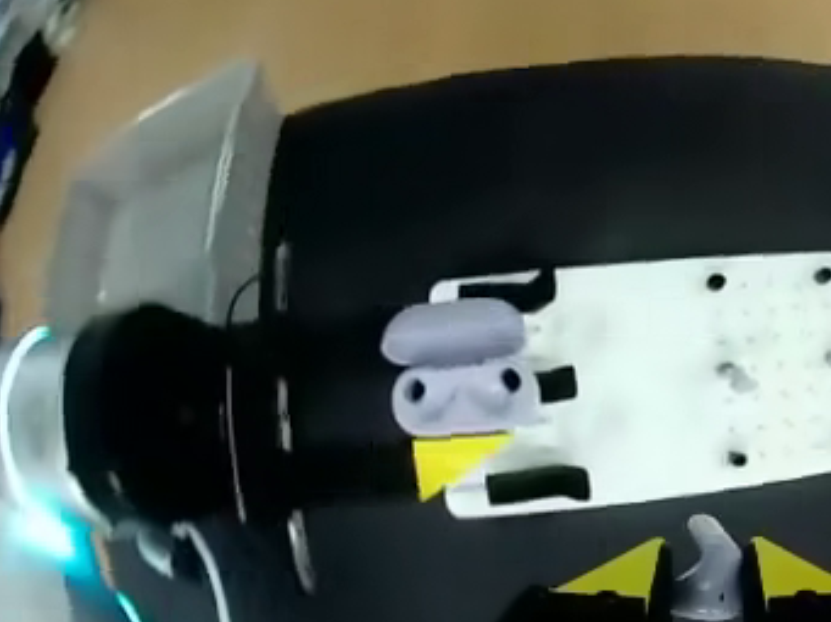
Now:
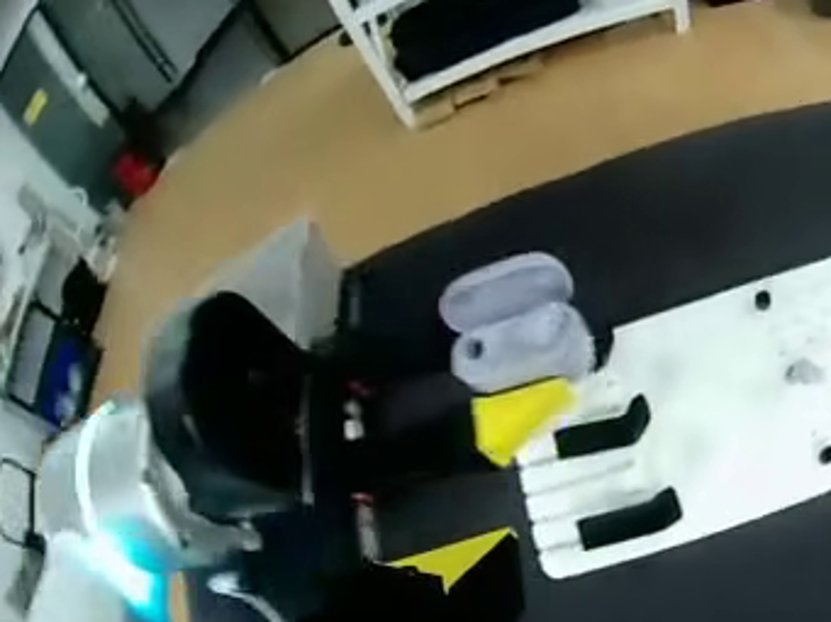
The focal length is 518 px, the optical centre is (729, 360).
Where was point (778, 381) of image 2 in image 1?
[709, 372]
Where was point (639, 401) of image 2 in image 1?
[568, 370]
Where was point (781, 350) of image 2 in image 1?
[721, 338]
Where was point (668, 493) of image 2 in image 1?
[580, 471]
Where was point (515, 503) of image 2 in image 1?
hidden
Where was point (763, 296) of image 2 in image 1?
[718, 278]
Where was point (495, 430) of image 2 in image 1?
[433, 472]
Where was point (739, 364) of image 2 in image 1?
[676, 344]
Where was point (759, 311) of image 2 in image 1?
[709, 291]
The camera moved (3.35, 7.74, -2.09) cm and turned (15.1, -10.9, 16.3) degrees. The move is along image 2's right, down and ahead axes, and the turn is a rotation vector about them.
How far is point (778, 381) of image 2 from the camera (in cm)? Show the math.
Match in image 1: (709, 372)
Lens distortion: small
Corrected for the turn = (709, 372) rotated by (-15.1, 10.9, -16.3) degrees = (833, 503)
Parallax in y = 503 - 381 = 122 px
Pixels from centre = 503 - 360 = 143 px
Depth = (focal length * move down - pixels from centre * move ahead) / parallax = (518 * 7.74 - 143 * (-2.09)) / 122 = (4009.32 - (-298.87)) / 122 = 4308.19 / 122 = 35.3 cm
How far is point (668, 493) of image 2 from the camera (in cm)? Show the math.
Match in image 1: (580, 471)
Lens distortion: small
Corrected for the turn = (580, 471) rotated by (-15.1, 10.9, -16.3) degrees = (731, 646)
Parallax in y = 646 - 493 = 153 px
Pixels from centre = 646 - 360 = 286 px
Depth = (focal length * move down - pixels from centre * move ahead) / parallax = (518 * 7.74 - 286 * (-2.09)) / 153 = (4009.32 - (-597.74)) / 153 = 4607.06 / 153 = 30.1 cm
